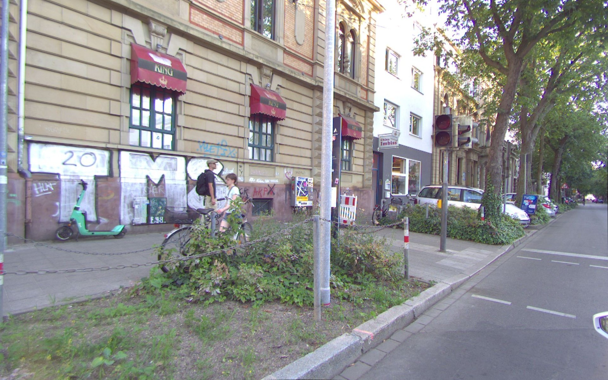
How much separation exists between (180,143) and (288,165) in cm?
409

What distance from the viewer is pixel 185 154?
8335mm

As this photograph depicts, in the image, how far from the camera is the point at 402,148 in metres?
18.7

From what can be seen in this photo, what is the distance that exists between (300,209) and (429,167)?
1900 cm

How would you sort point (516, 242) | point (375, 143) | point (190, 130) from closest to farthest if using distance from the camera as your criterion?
point (190, 130)
point (516, 242)
point (375, 143)

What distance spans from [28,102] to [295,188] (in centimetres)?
729

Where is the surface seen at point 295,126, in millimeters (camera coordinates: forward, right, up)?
(11601, -413, 2351)

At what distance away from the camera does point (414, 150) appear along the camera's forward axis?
19.9m

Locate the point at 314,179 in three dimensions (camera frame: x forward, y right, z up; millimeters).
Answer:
(12223, 309, 498)

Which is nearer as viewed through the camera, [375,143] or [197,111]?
[197,111]

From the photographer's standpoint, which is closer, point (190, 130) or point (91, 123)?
point (91, 123)

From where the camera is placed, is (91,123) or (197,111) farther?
(197,111)

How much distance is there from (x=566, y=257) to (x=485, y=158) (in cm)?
388

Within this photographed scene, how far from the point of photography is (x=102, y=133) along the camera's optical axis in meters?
6.90

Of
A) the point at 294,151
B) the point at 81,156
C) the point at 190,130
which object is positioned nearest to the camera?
the point at 81,156

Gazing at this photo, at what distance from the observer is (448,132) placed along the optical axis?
7421mm

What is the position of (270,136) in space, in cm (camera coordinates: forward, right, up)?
(1075, -123, 184)

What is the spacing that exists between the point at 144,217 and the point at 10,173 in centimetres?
254

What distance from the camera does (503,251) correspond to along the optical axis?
8084mm

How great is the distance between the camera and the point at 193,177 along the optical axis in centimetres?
732

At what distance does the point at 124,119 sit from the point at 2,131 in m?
2.15

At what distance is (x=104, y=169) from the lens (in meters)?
6.98

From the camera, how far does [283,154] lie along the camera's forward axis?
1112cm
